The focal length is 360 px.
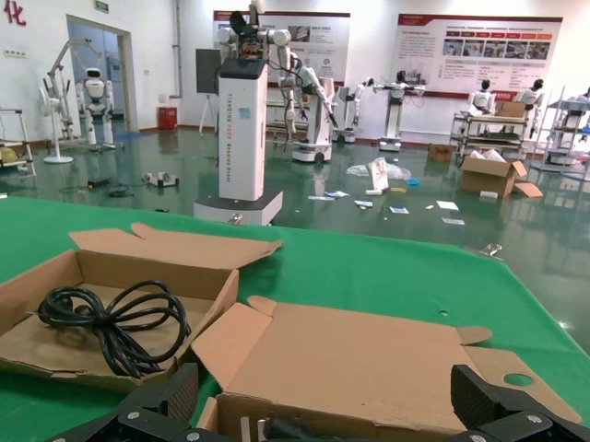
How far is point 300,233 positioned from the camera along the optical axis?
780 millimetres

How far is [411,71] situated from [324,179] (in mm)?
3119

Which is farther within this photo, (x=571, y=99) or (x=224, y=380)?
(x=571, y=99)

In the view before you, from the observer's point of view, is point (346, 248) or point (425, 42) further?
point (425, 42)

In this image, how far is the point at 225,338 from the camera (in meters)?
0.361

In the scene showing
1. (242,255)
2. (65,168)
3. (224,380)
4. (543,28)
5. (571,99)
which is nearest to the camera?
(224,380)

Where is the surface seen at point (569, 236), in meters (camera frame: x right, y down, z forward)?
(2.462, 0.118, 3.229)

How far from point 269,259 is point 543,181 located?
231.45 inches

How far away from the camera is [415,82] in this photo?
252.06 inches

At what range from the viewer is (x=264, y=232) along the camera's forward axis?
77.0 cm

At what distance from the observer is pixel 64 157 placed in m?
4.833

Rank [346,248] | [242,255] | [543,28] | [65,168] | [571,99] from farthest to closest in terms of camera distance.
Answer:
[543,28] → [571,99] → [65,168] → [346,248] → [242,255]

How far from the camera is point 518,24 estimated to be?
586.5 centimetres

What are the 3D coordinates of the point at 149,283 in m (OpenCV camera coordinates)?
(-0.183, 0.075, 0.448)

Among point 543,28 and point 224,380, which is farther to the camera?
point 543,28

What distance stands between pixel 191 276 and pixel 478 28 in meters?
7.188

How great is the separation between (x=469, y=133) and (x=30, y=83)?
6.446 meters

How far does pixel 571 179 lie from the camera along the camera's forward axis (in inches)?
213.47

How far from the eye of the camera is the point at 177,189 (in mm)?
3953

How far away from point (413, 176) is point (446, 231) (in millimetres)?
2110

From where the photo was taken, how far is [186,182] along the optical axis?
421.9cm

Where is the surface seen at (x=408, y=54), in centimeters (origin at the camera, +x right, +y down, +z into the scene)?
(196.6, -296.4, 630.5)

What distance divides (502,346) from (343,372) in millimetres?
246
